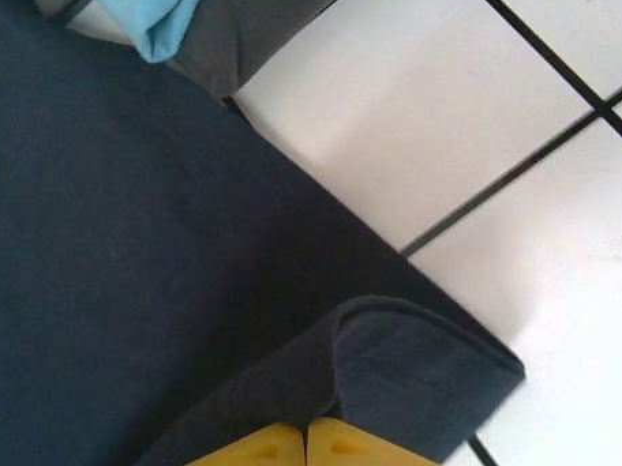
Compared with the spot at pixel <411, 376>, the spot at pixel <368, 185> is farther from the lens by 3.6 centimetres.
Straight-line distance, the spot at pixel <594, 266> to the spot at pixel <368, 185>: 7.9 centimetres.
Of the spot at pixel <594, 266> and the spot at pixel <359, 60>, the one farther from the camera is the spot at pixel <359, 60>.
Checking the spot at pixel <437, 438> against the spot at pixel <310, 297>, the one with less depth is the spot at pixel <437, 438>.
